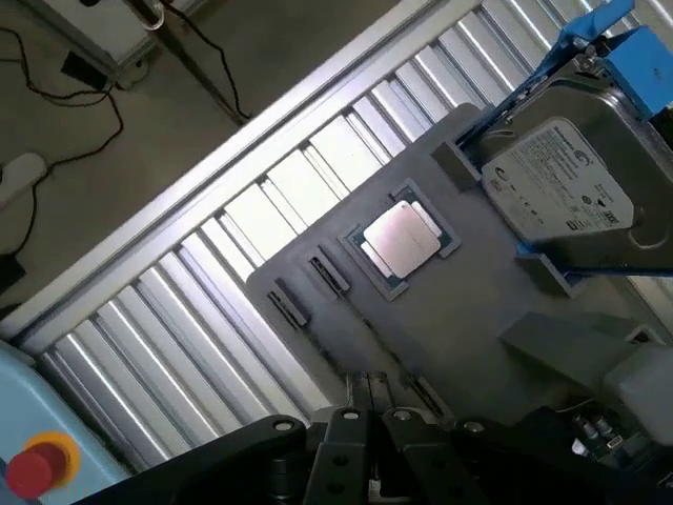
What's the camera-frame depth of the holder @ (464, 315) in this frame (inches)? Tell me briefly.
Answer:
The scene depth at the holder @ (464, 315) is 11.4 inches.
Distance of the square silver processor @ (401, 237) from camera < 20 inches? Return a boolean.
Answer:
True
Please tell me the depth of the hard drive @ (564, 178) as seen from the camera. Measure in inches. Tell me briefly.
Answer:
The hard drive @ (564, 178) sits 7.8 inches from the camera.
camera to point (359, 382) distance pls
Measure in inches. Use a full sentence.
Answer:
As far as I can tell, point (359, 382) is 5.6 inches from the camera.
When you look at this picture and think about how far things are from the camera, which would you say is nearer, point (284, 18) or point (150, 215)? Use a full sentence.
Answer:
When point (284, 18) and point (150, 215) are compared by distance to the camera, the closer is point (150, 215).
